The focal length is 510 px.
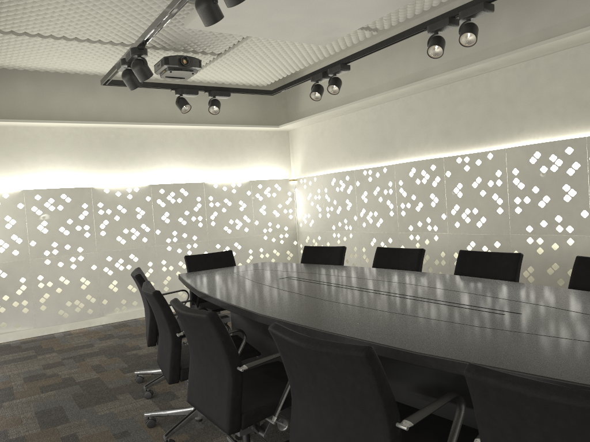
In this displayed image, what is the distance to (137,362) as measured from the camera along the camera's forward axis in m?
3.84

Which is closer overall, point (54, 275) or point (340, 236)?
point (54, 275)

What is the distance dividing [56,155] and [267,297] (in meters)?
3.49

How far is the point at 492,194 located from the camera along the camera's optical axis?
396cm

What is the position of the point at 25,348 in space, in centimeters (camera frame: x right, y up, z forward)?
(-237, -112, 449)

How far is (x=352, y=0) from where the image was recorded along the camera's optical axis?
268 cm

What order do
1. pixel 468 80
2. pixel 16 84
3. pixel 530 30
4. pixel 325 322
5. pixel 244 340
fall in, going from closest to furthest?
pixel 325 322, pixel 244 340, pixel 530 30, pixel 468 80, pixel 16 84

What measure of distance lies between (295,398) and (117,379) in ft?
7.59

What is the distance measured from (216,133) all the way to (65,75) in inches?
66.0

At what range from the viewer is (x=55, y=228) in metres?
4.89

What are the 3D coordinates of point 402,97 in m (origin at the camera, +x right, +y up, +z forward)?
(1.00, 1.15, 4.77)

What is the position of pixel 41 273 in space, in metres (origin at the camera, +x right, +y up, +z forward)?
(-2.40, -0.50, 4.83)

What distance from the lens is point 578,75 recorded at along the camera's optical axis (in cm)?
341

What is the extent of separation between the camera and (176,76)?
14.3 feet

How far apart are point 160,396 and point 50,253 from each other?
8.10ft

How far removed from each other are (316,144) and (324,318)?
4.20 meters

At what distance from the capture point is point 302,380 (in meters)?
1.49

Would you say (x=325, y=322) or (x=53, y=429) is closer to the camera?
(x=325, y=322)

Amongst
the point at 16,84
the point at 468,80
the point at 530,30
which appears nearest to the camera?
the point at 530,30

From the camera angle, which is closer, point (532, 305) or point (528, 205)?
point (532, 305)

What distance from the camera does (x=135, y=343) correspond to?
4382 millimetres

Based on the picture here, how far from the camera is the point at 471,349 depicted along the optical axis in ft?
4.85

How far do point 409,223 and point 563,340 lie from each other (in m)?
3.28
